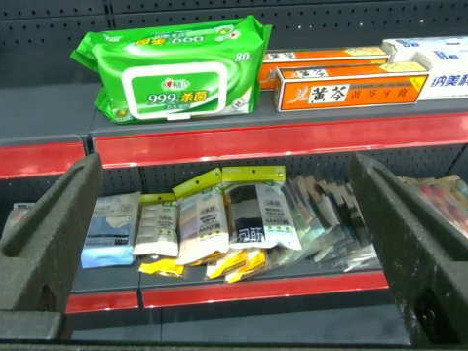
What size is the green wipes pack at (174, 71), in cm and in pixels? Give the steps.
Actual size ≈ 17.5 cm
Endpoints: (101, 79), (261, 63)
Size in pixels = √((261 − 101)² + (79 − 63)²) = 161 px
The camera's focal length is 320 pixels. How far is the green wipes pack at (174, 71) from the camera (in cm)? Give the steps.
Distance = focal length × actual size ÷ size in pixels = 320 × 17.5 ÷ 161 = 34.8 cm
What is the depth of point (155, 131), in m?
0.392
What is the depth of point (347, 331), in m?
0.991
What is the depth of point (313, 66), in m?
0.411
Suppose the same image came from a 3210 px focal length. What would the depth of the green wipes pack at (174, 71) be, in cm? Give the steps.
Distance = focal length × actual size ÷ size in pixels = 3210 × 17.5 ÷ 161 = 348.9 cm
